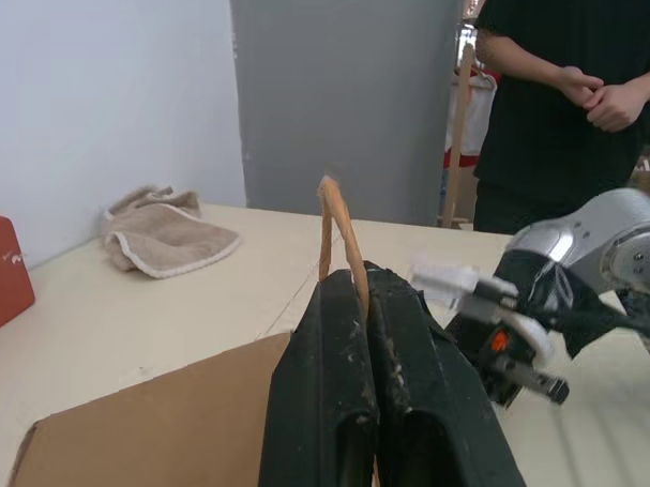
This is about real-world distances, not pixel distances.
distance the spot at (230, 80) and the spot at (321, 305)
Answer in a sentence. The distance of the spot at (230, 80) from the spot at (321, 305) is about 116.4 cm.
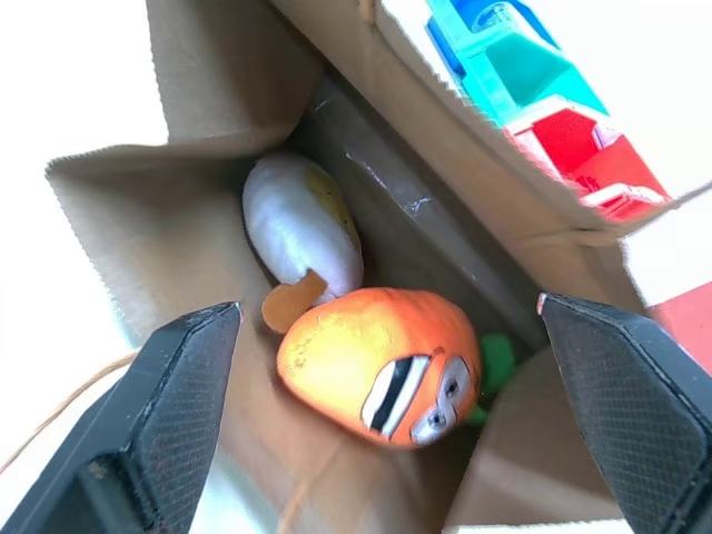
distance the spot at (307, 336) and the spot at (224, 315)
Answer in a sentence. The distance of the spot at (307, 336) from the spot at (224, 315) is about 6.9 cm.
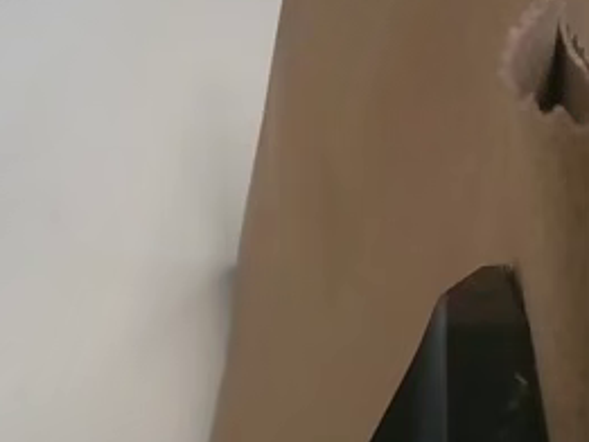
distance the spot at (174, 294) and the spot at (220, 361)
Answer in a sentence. The distance of the spot at (174, 294) from the spot at (220, 361) is about 3.5 cm.
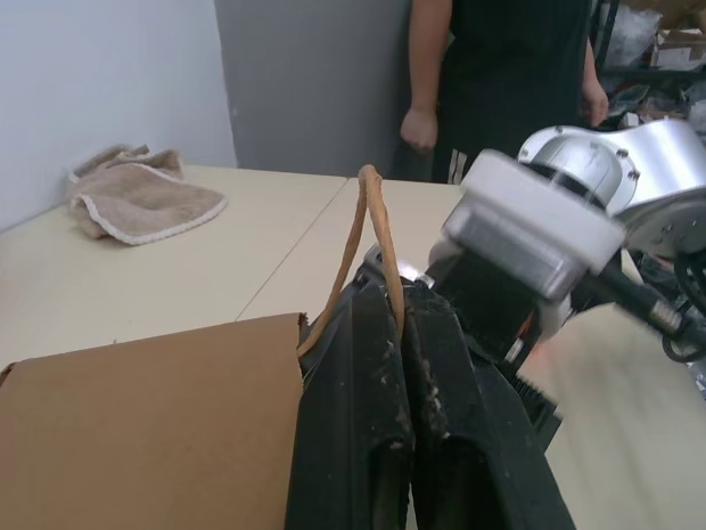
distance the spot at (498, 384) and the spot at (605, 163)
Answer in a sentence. The distance of the spot at (498, 384) from the spot at (605, 163) is about 18.7 cm.
